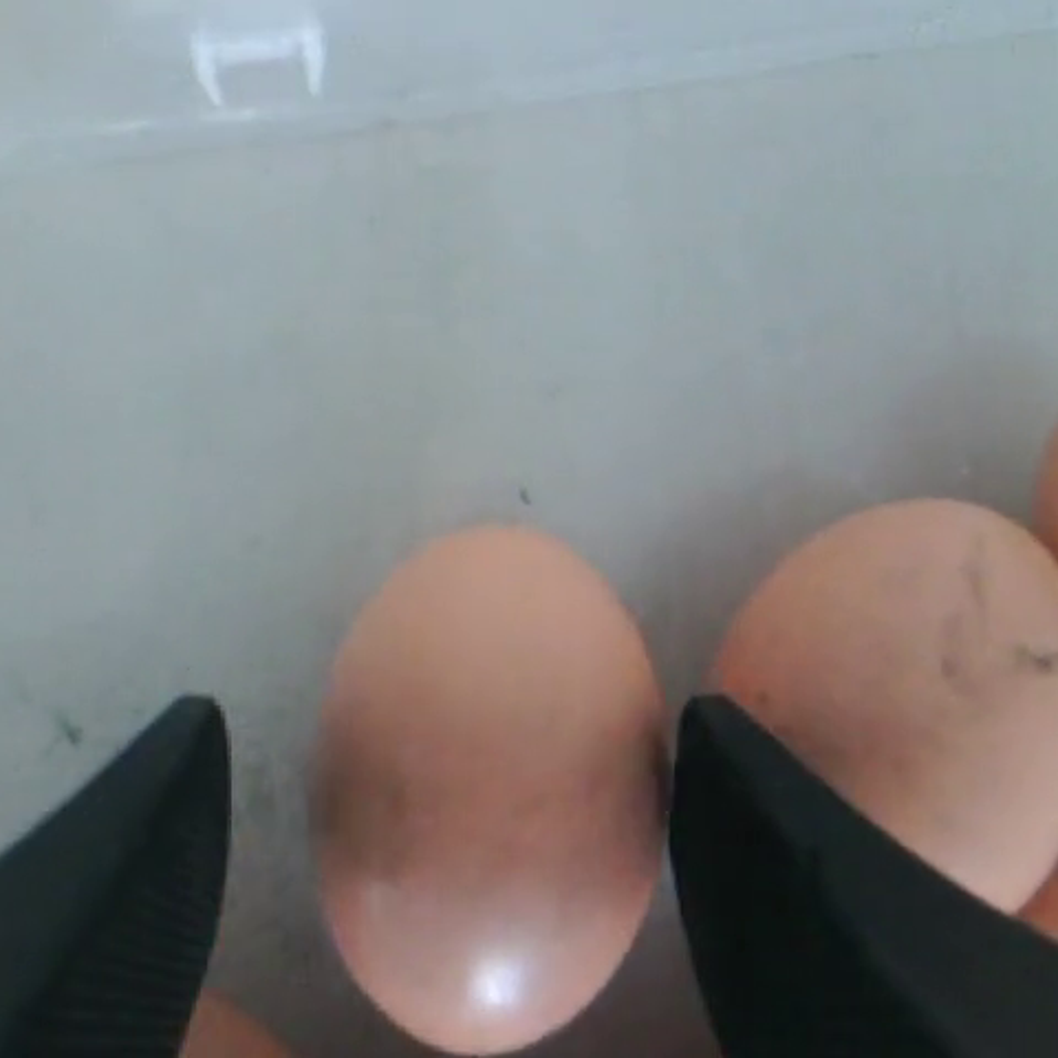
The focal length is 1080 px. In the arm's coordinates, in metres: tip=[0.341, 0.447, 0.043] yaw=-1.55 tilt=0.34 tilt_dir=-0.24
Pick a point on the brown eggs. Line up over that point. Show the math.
Brown eggs: at (492, 772)
Going straight down, the gripper lands at: (463, 773)
Error right in the picture ≈ 0.002 m
Error up in the picture ≈ 0.003 m
Picture right, in the arm's axes = (cos(yaw), sin(yaw)) = (cos(-1.55), sin(-1.55)) = (0.021, -1.000)
Picture up, in the arm's axes = (-sin(yaw), cos(yaw)) = (1.000, 0.021)
Move = error right * picture right + error up * picture up = 0.002 * (0.021, -1.000) + 0.003 * (1.000, 0.021) = (0.003, -0.002) m
Goal = tip + move = (0.341, 0.447) + (0.003, -0.002) = (0.344, 0.445) m
Length of the move = sqrt(0.003^2 + (-0.002)^2) = 0.004 m
Lined up to begin with (within 0.02 m)? 0.004 < 0.02, so yes
